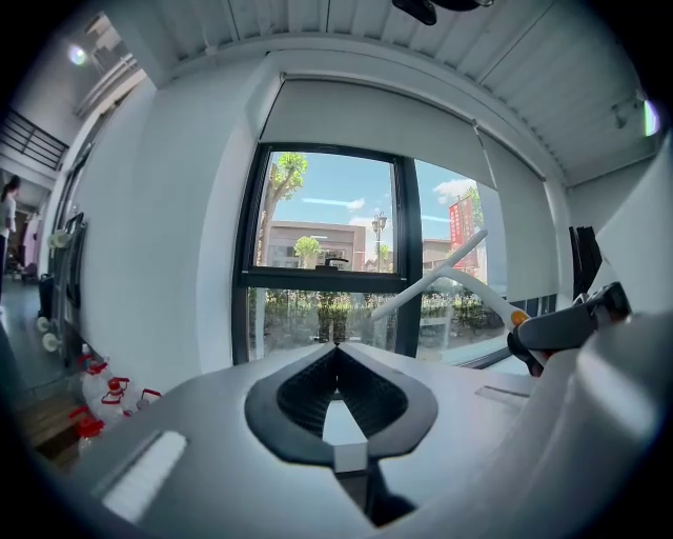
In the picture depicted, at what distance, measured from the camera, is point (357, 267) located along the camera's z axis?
0.809 metres

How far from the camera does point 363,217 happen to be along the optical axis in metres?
0.832

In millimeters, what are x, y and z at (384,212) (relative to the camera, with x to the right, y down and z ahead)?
(273, -305, 847)

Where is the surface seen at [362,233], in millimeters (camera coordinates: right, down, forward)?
(141, -177, 827)

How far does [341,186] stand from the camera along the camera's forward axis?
2.715ft

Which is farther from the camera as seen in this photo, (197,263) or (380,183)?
(380,183)

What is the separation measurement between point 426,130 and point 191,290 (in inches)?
60.32

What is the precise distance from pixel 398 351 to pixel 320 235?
751 millimetres

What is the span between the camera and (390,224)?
84.7 cm

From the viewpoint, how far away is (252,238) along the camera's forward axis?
71.9 cm

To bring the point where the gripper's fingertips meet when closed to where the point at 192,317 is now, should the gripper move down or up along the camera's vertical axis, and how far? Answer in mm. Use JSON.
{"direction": "down", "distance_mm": 114}

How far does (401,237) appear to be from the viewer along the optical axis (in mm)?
786

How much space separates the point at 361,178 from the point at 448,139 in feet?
2.543

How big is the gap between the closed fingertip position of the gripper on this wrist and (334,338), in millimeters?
773

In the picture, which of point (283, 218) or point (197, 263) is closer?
point (197, 263)

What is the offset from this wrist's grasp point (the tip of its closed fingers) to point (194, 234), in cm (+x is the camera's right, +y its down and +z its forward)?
(-48.5, -16.2, 31.8)

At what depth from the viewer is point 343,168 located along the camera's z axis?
0.834m

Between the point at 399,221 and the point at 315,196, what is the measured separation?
1.526ft

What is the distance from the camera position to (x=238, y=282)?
0.673 meters

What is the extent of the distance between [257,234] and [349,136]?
72.3cm

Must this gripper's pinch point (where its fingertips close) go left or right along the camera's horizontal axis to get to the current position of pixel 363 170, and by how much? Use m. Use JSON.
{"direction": "right", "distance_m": 0.155}

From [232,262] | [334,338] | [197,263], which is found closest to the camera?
[197,263]

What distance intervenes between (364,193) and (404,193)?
0.222 metres

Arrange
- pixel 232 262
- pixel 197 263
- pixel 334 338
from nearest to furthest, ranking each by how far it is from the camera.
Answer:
pixel 197 263 < pixel 232 262 < pixel 334 338

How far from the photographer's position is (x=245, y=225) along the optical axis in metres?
0.695

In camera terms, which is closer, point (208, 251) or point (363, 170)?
point (208, 251)

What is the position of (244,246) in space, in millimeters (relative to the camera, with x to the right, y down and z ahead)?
(-433, -93, 695)
